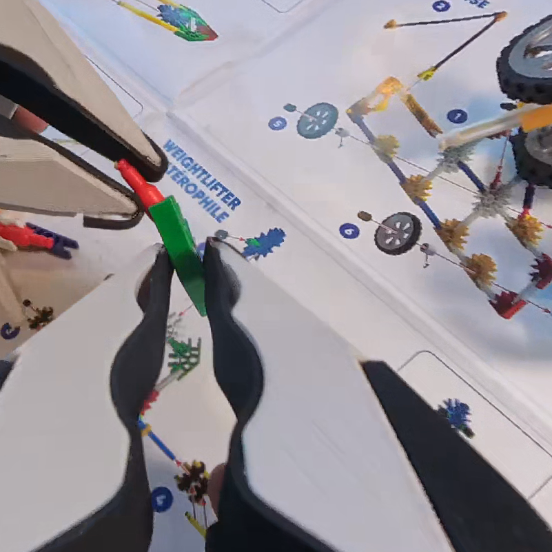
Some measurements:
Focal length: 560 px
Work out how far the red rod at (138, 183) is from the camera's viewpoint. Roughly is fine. 13 cm or so.
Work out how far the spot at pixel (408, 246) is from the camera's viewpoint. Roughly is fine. 19 cm or so.
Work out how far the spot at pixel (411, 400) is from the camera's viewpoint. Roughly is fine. 9 cm or so.
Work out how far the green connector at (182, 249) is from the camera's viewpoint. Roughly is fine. 13 cm or so.
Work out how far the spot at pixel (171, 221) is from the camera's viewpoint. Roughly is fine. 13 cm or so.
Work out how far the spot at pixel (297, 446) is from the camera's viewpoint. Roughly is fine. 8 cm or so.
